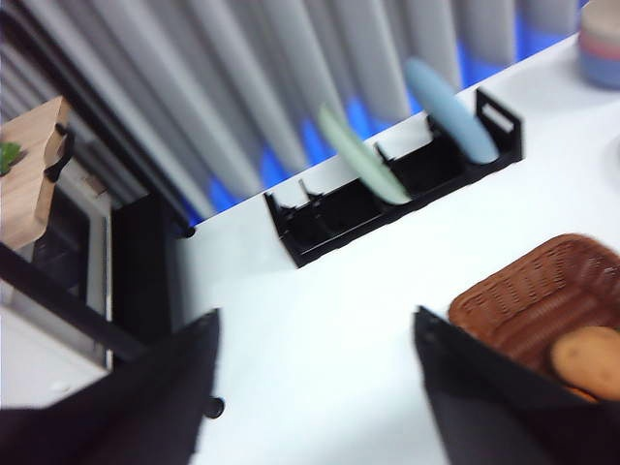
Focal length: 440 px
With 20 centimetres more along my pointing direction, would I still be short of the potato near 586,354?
yes
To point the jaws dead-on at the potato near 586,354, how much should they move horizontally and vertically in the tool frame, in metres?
right by 0.264, down by 0.191
